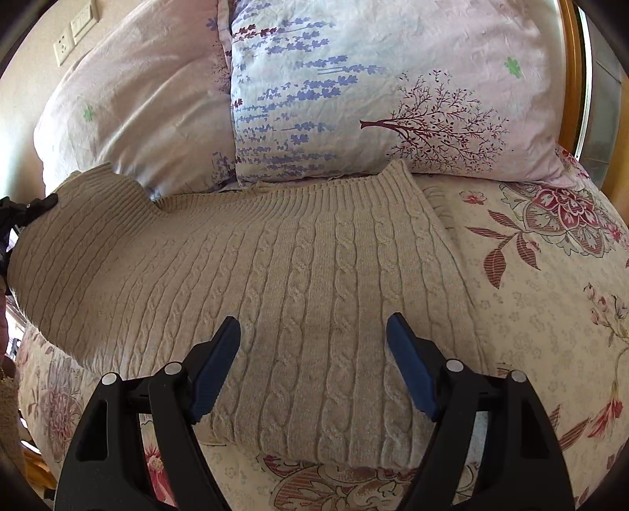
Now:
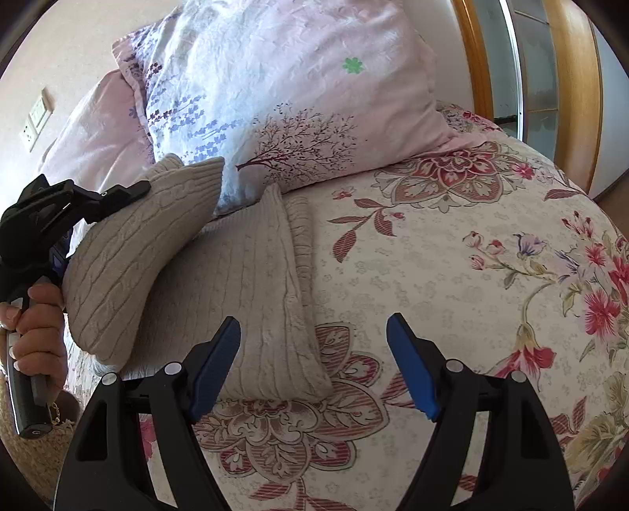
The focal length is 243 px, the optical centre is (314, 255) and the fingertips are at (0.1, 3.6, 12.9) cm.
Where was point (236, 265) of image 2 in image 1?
[368, 262]
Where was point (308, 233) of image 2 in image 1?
[457, 239]
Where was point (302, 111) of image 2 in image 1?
[462, 90]
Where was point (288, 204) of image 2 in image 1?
[426, 192]
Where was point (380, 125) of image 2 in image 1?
[526, 140]
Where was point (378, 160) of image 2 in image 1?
[511, 175]
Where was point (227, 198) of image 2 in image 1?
[330, 158]
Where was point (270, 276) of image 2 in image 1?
[425, 287]
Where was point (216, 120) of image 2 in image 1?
[347, 56]
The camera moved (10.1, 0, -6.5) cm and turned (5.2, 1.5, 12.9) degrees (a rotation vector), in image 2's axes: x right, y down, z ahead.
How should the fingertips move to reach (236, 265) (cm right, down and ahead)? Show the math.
Same point in image 1: (368, 262)
Lens distortion: small
Corrected for the turn = (368, 262) rotated by (-5.2, -1.5, -12.9) degrees = (364, 272)
Disparity in x = 364 - 236 = 128 px
Pixels from centre = 364 - 314 = 50 px
Depth = (focal length × move right - pixels from centre × move ahead) / disparity = (243 × 10.1 - 50 × (-6.5)) / 128 = (2454.3 - (-325)) / 128 = 2779.3 / 128 = 21.7 cm
Right of the camera ≈ -7.2 cm
Down from the camera ≈ 0.9 cm
From the fingertips = (right, down, depth) - fingertips = (-7.2, 0.9, 21.7) - (0.1, 3.6, 12.9) = (-7.3, -2.7, 8.8) cm
Would the fingertips close on that exact spot? no
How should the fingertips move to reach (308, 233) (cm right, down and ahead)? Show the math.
Same point in image 1: (457, 239)
Lens distortion: too large to triangulate
Depth ≈ 22.3 cm
Right of the camera = (x - centre x) × depth / focal length = (308 - 314) × 22.3 / 243 = -0.6 cm
Down from the camera = (y - centre y) × depth / focal length = (233 - 255) × 22.3 / 243 = -2.0 cm
From the fingertips = (right, down, depth) - fingertips = (-0.6, -2.0, 22.3) - (0.1, 3.6, 12.9) = (-0.7, -5.6, 9.4) cm
Would the fingertips close on that exact spot? no
